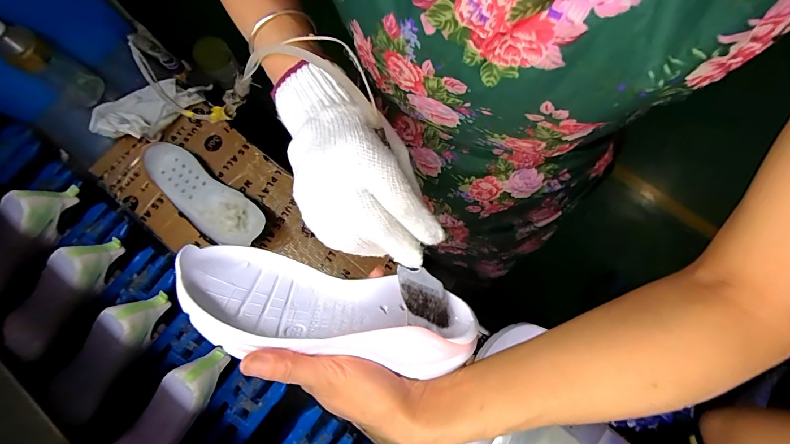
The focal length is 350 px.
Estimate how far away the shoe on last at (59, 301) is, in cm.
57.7
